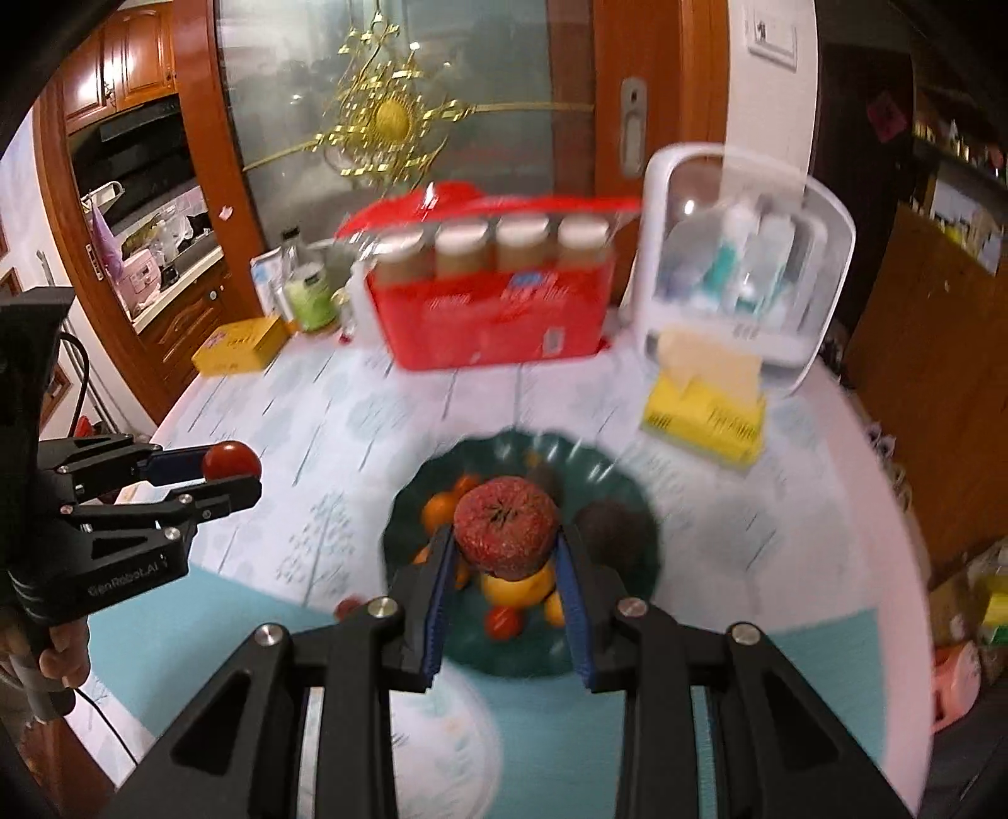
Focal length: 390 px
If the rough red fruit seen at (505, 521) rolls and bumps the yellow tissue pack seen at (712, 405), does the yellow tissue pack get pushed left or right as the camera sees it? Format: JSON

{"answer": "right"}

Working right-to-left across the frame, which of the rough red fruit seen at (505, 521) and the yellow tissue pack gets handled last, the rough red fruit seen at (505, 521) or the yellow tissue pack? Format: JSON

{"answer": "the rough red fruit"}

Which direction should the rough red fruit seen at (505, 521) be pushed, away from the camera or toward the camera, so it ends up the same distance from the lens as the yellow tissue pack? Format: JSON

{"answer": "away from the camera"}

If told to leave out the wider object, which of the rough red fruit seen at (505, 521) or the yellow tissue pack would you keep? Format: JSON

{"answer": "the rough red fruit"}

